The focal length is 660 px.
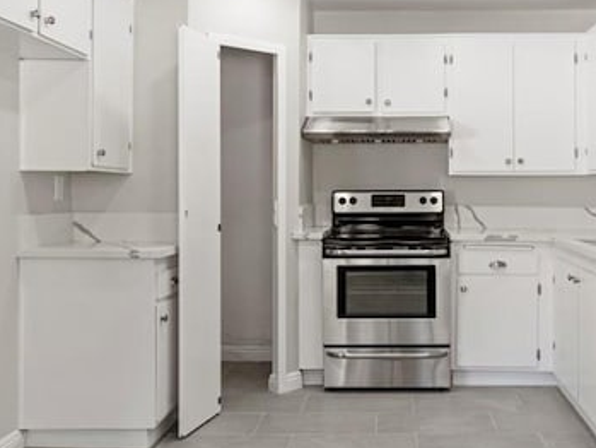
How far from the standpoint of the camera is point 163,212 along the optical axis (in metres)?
3.72

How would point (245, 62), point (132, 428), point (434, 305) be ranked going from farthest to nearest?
point (245, 62), point (434, 305), point (132, 428)

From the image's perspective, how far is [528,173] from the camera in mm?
4131

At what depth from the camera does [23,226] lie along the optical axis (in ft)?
10.9

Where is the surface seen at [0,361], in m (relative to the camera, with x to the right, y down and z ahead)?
(-1.29, 0.60, 3.14)

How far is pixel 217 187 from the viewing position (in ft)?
11.7

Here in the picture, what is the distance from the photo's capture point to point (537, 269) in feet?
12.7

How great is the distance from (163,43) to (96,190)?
0.88 m

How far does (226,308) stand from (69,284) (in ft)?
6.03

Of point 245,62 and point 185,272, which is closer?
point 185,272

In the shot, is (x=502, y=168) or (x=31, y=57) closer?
(x=31, y=57)

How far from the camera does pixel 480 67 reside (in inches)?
162

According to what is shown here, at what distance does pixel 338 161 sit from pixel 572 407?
2217 millimetres

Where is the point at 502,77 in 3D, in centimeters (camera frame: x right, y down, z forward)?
(133, -95, 410)

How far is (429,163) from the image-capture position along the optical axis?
4.53m

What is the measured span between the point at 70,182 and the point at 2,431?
1.29m

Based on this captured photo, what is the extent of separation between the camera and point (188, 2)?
145 inches

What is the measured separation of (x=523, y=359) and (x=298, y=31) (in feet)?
8.05

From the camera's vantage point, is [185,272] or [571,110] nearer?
[185,272]

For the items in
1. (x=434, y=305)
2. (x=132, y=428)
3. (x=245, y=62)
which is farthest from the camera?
(x=245, y=62)

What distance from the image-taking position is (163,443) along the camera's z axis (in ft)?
10.8

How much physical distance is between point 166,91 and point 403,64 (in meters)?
1.51

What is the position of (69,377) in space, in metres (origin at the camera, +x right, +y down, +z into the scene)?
(-1.04, 0.70, 3.25)
